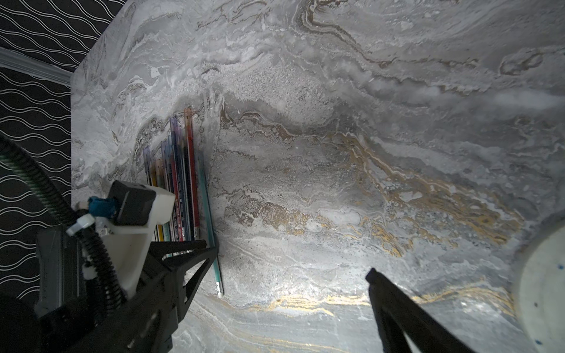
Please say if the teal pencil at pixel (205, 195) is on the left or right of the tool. left
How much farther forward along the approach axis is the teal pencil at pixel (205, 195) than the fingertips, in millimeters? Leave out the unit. 186
